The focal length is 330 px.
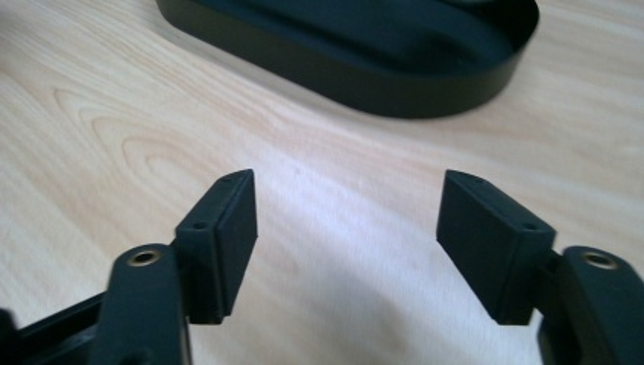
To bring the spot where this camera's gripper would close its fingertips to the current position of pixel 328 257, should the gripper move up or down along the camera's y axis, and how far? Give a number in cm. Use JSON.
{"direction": "down", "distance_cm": 2.6}

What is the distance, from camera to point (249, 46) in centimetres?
21.0

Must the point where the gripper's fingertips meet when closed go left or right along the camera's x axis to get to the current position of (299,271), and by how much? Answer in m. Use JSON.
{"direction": "left", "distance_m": 0.018}

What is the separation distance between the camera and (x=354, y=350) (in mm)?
120

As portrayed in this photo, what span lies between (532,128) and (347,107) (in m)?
0.104

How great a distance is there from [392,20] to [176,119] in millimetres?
169

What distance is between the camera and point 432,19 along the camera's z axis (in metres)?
0.244

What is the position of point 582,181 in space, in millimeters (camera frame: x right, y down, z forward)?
(128, 0, 161)

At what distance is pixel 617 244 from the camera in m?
0.142

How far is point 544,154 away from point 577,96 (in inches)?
2.32

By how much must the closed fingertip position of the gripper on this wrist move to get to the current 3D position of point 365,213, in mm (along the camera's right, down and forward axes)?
(11, 8, 41)

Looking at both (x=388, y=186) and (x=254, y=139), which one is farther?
(x=254, y=139)

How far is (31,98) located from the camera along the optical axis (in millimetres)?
207

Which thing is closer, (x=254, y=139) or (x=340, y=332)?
(x=340, y=332)

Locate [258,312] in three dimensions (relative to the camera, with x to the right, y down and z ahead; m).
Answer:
(-0.024, 0.051, 0.129)

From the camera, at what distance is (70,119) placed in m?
0.195

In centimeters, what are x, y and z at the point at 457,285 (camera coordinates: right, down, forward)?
(5.5, 4.2, 13.3)

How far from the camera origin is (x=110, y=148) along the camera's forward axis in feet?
0.592

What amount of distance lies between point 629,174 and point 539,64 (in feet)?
0.298

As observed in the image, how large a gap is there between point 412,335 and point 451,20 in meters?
0.223

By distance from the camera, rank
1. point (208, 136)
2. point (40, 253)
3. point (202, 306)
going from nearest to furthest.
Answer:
1. point (202, 306)
2. point (40, 253)
3. point (208, 136)

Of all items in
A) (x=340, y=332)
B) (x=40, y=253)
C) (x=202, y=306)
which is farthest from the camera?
(x=40, y=253)

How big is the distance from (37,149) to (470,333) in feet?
0.764

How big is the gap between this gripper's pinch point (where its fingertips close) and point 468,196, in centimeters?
3.9

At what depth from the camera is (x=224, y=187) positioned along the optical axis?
90mm

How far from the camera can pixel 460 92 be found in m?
0.173

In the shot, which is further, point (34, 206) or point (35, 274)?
point (34, 206)
